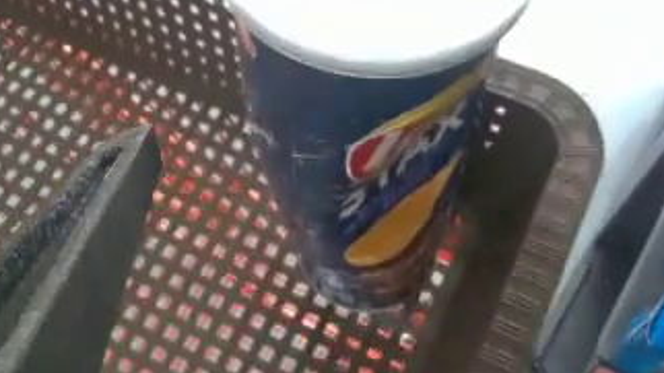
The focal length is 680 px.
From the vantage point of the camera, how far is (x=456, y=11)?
0.150 m

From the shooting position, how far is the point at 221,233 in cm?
35.0

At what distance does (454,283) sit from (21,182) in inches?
9.16

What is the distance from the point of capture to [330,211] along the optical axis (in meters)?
0.225

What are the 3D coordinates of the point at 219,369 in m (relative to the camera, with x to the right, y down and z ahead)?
(-0.052, 0.086, 0.321)

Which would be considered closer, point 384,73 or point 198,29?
point 384,73

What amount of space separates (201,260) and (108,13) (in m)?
0.138

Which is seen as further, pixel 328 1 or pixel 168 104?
pixel 168 104

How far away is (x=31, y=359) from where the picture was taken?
0.276ft

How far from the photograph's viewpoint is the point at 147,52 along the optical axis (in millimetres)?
370

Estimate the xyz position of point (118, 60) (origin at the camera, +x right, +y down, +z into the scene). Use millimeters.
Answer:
(-119, -71, 388)

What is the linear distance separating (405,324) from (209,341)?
9.4 cm

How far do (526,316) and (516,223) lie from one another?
0.051m

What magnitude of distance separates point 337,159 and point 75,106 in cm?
24.1

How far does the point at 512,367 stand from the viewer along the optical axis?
0.247m

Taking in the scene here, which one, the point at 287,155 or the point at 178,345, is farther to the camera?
the point at 178,345

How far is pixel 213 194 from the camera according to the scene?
1.177 feet

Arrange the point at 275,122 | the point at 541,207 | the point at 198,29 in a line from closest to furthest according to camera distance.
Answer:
the point at 275,122 → the point at 541,207 → the point at 198,29

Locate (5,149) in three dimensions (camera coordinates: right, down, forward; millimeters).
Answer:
(-177, -20, 378)

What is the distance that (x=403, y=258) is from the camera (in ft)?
0.875

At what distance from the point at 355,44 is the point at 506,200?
0.196m

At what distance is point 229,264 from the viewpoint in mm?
342

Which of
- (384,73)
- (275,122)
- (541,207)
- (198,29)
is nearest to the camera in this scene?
(384,73)
